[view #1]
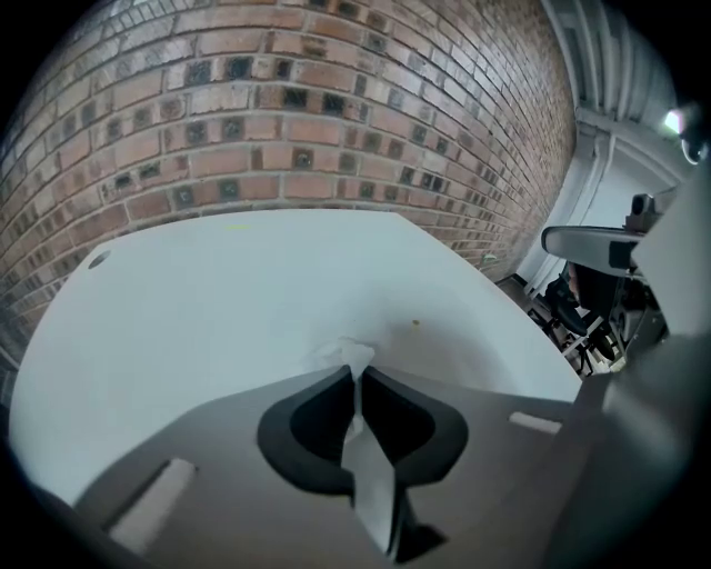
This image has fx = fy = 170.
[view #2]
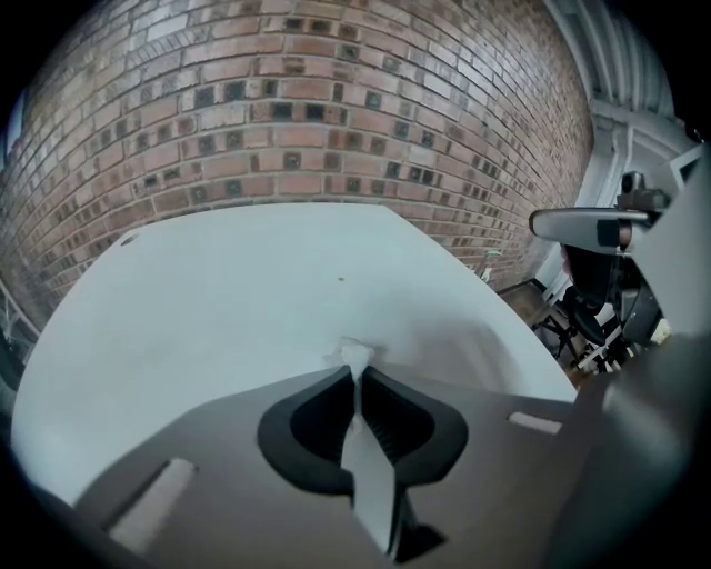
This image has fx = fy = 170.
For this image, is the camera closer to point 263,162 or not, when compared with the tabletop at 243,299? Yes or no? No.
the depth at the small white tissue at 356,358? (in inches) About 4.4 inches.
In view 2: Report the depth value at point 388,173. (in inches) About 17.4 inches.
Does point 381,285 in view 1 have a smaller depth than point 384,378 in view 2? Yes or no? No.
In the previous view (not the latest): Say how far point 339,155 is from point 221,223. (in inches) About 11.1 inches.
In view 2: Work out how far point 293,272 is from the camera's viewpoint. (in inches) About 7.4 inches.
